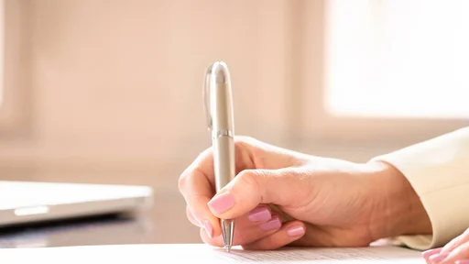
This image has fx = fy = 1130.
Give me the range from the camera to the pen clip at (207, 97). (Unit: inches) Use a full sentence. Along the camera's viewing axis, the pen clip at (207, 97) is 33.4 inches out.
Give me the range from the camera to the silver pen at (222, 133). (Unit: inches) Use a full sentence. Along the camera's viewing axis, the silver pen at (222, 133) is 29.8 inches out.
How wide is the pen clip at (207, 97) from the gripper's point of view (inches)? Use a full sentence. The width across the pen clip at (207, 97) works out to 0.2 inches.
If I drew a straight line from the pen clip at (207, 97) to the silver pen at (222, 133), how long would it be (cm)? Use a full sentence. From the pen clip at (207, 97) to the silver pen at (222, 133) it is 9.7 centimetres.
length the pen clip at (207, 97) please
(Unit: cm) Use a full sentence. Taking its longest dimension, the pen clip at (207, 97) measures about 4.7 centimetres.
